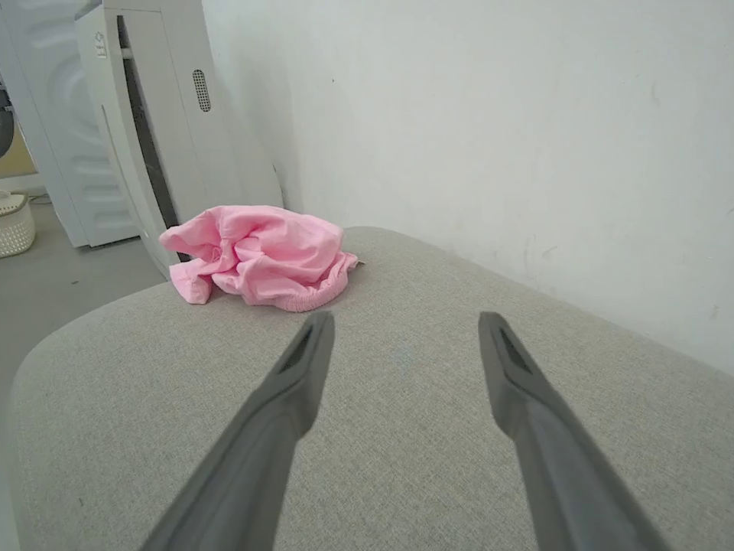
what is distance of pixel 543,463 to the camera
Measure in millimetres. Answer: 63 mm
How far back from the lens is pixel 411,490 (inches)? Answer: 8.8 in
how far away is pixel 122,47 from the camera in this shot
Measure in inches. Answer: 29.5 in
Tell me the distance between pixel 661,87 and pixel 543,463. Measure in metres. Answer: 0.490 m
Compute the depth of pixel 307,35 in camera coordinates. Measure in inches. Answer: 32.8 in
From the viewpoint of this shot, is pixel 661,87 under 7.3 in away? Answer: Nope
